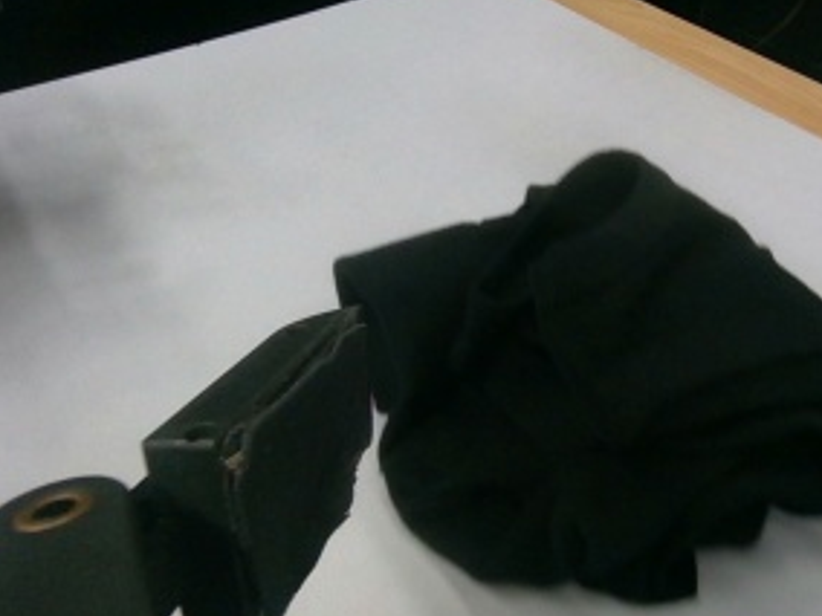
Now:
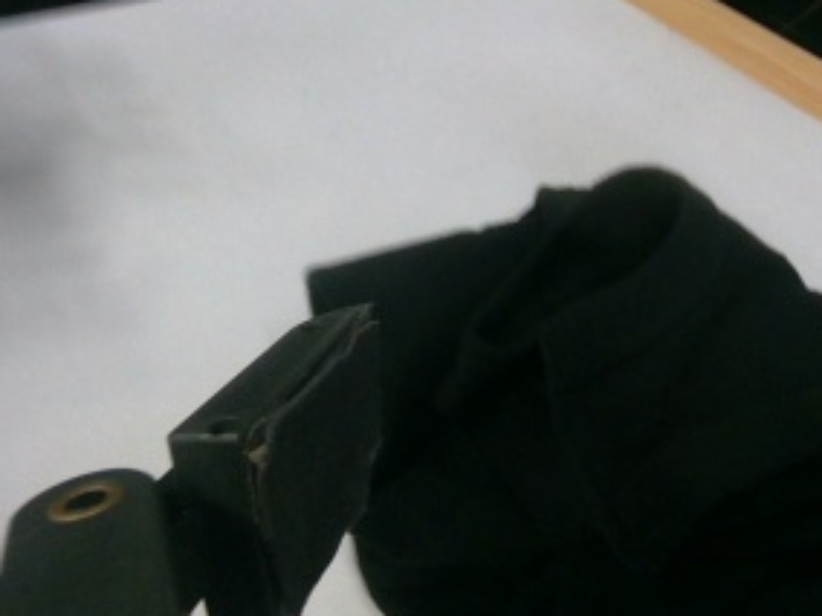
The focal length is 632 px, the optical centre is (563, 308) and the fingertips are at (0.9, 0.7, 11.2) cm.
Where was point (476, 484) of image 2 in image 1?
[486, 422]
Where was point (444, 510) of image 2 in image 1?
[461, 444]
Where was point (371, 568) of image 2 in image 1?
[402, 501]
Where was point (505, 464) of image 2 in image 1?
[510, 404]
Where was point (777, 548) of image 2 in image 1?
[738, 445]
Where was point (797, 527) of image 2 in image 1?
[753, 428]
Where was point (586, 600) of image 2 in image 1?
[582, 496]
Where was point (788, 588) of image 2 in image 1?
[749, 476]
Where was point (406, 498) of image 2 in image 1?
[428, 441]
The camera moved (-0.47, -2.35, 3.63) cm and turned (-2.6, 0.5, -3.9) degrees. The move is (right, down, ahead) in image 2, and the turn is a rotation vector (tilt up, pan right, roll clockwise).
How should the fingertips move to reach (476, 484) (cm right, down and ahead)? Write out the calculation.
Same point in image 1: (486, 422)
Lens distortion: small
Corrected for the turn = (486, 422) rotated by (2.6, -0.5, 3.9) degrees = (474, 387)
Disparity in y = 387 − 484 = -97 px
Pixels from centre = 387 − 308 = 79 px
Depth = (focal length × move down − pixels from centre × move ahead) ÷ disparity = (632 × (-2.35) − 79 × 3.63) ÷ (-97) = (-1485.2 − 286.77) ÷ (-97) = -1771.97 ÷ (-97) = 18.3 cm
Right of the camera = (x − centre x) × depth ÷ focal length = (476 − 563) × 18.3 ÷ 632 = -2.5 cm
Down from the camera = (y − centre y) × depth ÷ focal length = (484 − 308) × 18.3 ÷ 632 = 5.1 cm
Offset = (right, down, depth) − fingertips = (-2.5, 5.1, 18.3) − (0.9, 0.7, 11.2) = (-3.4, 4.4, 7.1) cm
Between the fingers? no
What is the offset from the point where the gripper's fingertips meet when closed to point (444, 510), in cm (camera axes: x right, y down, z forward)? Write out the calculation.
Same point in image 1: (461, 444)
Lens distortion: small
Corrected for the turn = (461, 444) rotated by (2.6, -0.5, 3.9) degrees = (448, 407)
Disparity in y = 407 − 510 = -103 px
Pixels from centre = 407 − 308 = 99 px
Depth = (focal length × move down − pixels from centre × move ahead) ÷ disparity = (632 × (-2.35) − 99 × 3.63) ÷ (-103) = (-1485.2 − 359.37) ÷ (-103) = -1844.57 ÷ (-103) = 17.9 cm
Right of the camera = (x − centre x) × depth ÷ focal length = (444 − 563) × 17.9 ÷ 632 = -3.4 cm
Down from the camera = (y − centre y) × depth ÷ focal length = (510 − 308) × 17.9 ÷ 632 = 5.7 cm
Offset = (right, down, depth) − fingertips = (-3.4, 5.7, 17.9) − (0.9, 0.7, 11.2) = (-4.3, 5.0, 6.7) cm
Between the fingers? no
